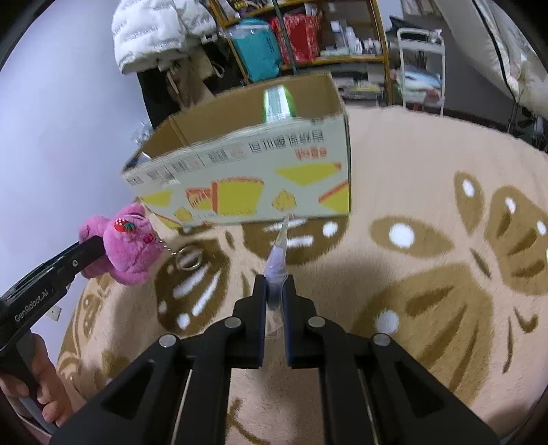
Distance from the box at <260, 178> to the spot at pixel <443, 305>? Reply in plain English.
Answer: ~19.8 cm
Quick one: depth of the spot at pixel <442, 248>? Reply in plain English.
Answer: Close to 15.5 cm.
What's the spatial distance between the spot at pixel <134, 268> and the spot at pixel <370, 214>? Reply in plain English.
Answer: About 22.9 cm, straight-line.
Find the depth of the spot at pixel <134, 268>. Reply in plain English.
Answer: I'd estimate 14.5 cm.
Distance from camera to the box at <260, 178>: does it exceed 41 cm?
Answer: no
I'm trying to figure out if the spot at pixel <370, 214> or the spot at pixel <247, 359> is closer to the camera. Which? Reply in plain English.
Answer: It looks like the spot at pixel <247, 359> is nearer.
Is the spot at pixel <443, 305> in front of the spot at pixel <357, 191>, as seen from the camera?
Answer: yes
